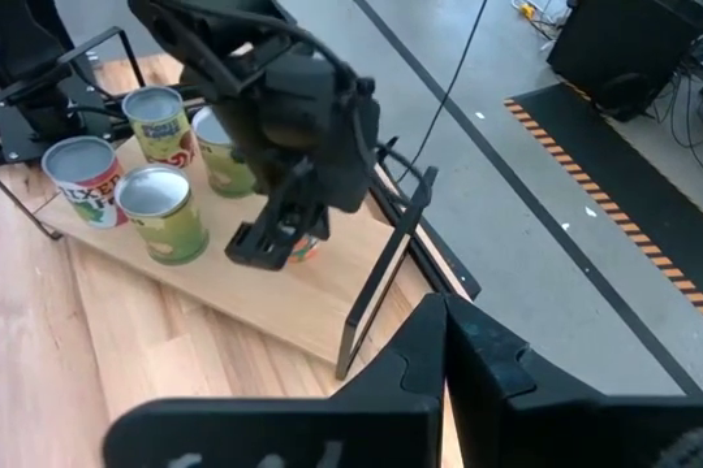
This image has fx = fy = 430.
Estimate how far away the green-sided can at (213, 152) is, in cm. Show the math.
Physical size ≈ 11.3 cm
Edges: (193, 120), (242, 197)
Apparent size = √((242 − 193)² + (197 − 120)²) = 91 px
Depth = focal length × physical size / apparent size = 430 × 11.3 / 91 = 53.4 cm
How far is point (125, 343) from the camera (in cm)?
47.2
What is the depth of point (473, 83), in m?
2.357
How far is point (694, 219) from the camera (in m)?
2.043
